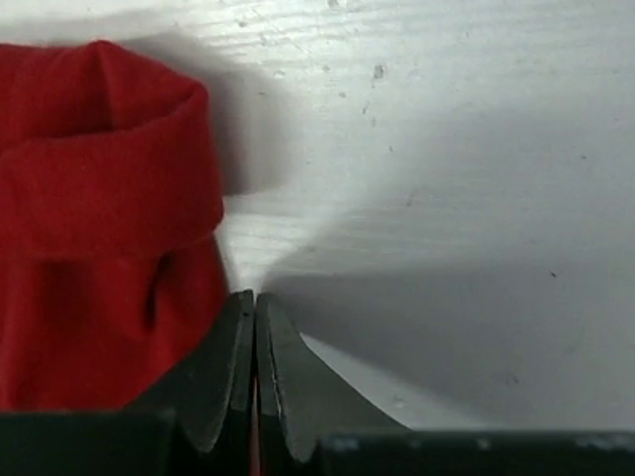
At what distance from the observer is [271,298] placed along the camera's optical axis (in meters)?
0.138

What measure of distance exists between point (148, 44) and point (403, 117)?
0.062m

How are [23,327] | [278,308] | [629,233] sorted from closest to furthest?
[629,233] < [278,308] < [23,327]

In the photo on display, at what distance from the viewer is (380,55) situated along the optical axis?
119mm

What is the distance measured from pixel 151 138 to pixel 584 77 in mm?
79

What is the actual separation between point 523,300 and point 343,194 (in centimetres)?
4.0

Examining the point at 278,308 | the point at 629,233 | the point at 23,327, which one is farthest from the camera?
the point at 23,327

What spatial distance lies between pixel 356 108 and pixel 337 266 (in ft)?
0.115

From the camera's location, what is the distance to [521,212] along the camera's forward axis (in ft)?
0.385

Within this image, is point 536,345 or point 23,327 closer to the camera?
point 536,345

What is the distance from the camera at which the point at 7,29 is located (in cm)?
15.9

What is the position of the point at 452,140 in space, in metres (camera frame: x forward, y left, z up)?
(0.118, -0.025, 0.018)

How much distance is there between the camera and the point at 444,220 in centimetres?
12.4

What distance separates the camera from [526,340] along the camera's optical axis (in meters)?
0.125

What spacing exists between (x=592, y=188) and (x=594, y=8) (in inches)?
1.15

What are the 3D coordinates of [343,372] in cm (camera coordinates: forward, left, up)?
(14.8, -0.6, -3.1)

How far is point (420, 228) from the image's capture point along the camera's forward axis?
127 millimetres

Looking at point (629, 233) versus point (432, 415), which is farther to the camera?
point (432, 415)

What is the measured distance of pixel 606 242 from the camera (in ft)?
0.370

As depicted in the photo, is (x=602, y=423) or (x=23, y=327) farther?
(x=23, y=327)

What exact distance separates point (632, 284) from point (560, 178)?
0.022 meters

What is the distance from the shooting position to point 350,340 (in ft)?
0.473

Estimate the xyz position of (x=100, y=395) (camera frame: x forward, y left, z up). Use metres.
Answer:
(0.165, 0.058, -0.042)
